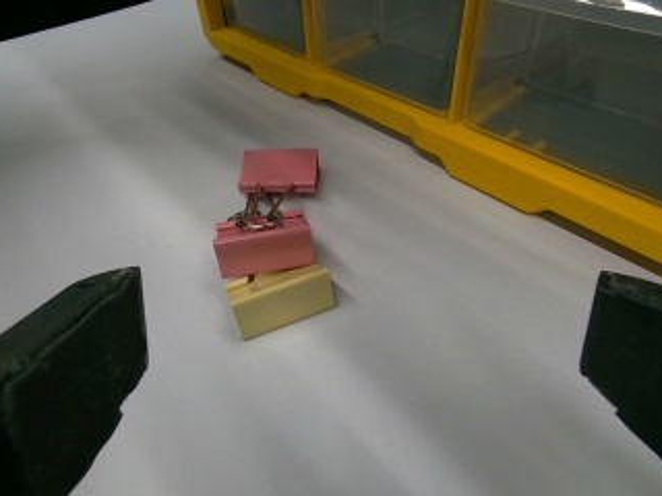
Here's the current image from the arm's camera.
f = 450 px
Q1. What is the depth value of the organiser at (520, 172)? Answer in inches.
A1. The camera is 8.6 inches from the organiser at (520, 172).

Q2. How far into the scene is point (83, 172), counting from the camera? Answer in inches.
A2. Around 11.2 inches.

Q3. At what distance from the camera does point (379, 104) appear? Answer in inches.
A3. Close to 10.8 inches.

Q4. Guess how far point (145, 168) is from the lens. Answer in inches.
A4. Its depth is about 11.1 inches.

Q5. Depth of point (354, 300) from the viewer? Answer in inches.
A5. About 7.7 inches.

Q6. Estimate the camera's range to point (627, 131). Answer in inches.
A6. Maybe 7.4 inches.

